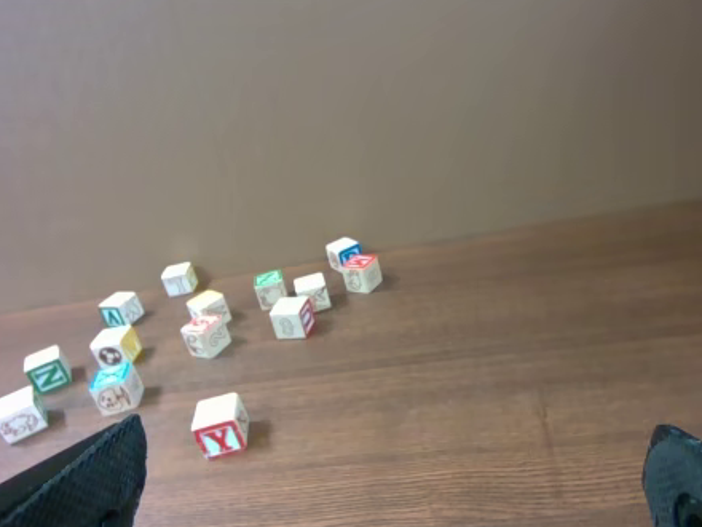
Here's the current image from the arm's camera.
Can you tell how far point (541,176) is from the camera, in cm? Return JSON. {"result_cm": 58.5}
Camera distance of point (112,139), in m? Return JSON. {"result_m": 0.617}
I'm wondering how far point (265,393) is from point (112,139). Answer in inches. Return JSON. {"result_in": 14.5}
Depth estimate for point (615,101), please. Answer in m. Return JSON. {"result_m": 0.538}
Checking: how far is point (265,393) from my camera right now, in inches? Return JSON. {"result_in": 17.2}
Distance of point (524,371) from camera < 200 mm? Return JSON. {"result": false}
